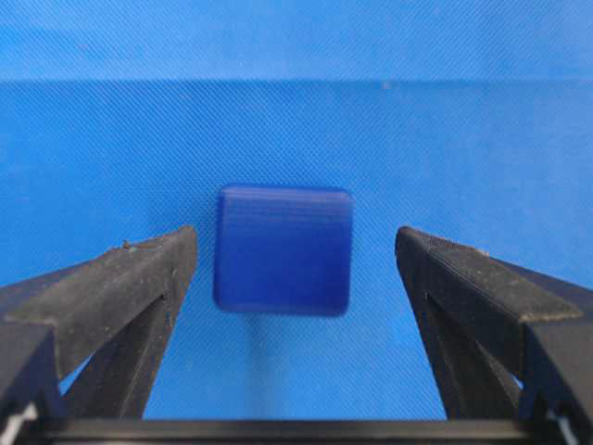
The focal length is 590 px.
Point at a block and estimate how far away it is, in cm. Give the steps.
Position in the image: (283, 238)
Opposite edges: (216, 246), (350, 253)
Apparent size = sqrt((350 - 216)^2 + (253 - 246)^2) = 134 px
True size ≈ 4.0 cm
Distance from the camera = focal length * true size / apparent size = 590 * 4.0 / 134 = 17.6 cm
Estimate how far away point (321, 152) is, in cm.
21.7
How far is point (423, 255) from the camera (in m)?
0.139
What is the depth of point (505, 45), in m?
0.215
